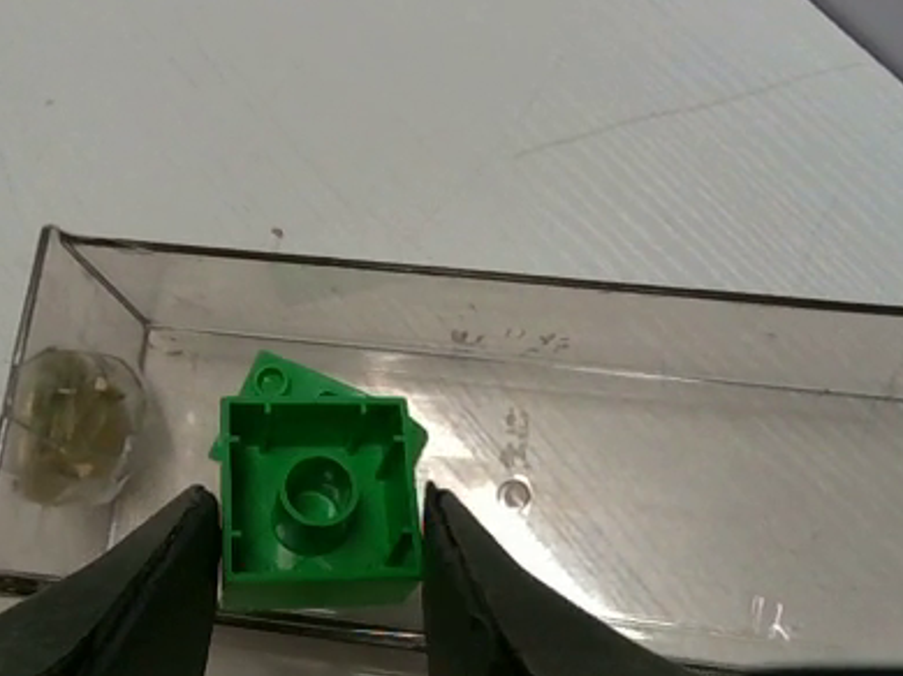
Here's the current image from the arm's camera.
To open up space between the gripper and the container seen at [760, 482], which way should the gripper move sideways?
left
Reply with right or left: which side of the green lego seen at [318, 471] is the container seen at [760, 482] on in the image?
right
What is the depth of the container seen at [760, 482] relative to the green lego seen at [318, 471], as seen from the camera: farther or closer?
farther
